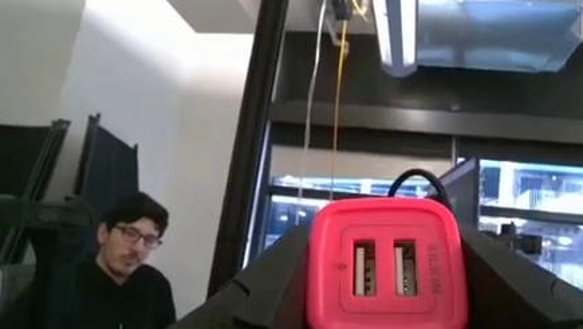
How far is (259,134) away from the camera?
63.4cm

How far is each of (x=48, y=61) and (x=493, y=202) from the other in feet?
9.613

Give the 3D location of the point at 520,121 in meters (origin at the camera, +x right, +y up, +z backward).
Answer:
(1.596, 0.300, -2.844)

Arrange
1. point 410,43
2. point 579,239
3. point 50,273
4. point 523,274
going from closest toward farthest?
point 523,274, point 50,273, point 410,43, point 579,239

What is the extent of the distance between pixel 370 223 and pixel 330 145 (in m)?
3.122

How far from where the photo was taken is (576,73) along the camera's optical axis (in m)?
2.832

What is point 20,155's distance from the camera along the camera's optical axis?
7.966 ft

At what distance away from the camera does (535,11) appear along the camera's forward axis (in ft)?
7.120

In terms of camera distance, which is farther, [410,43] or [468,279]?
[410,43]

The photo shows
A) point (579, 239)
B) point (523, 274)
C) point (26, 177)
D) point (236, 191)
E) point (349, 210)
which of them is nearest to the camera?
point (523, 274)

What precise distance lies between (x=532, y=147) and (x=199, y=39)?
8.551ft

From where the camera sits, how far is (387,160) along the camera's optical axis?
3.082 meters

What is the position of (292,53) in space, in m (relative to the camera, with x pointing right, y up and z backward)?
(0.021, 0.847, -3.336)

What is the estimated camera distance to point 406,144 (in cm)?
307.3

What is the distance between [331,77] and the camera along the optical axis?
325.7cm

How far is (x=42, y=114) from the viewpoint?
2501 mm

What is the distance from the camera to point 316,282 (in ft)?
0.297

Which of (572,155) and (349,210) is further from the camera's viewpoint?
(572,155)

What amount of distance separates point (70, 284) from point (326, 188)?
268.7 cm

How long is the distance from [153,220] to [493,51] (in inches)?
89.76

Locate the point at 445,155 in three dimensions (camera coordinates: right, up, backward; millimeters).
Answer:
(1103, 67, -2989)

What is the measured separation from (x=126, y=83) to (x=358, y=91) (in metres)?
1.562

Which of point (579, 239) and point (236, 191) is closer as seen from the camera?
point (236, 191)
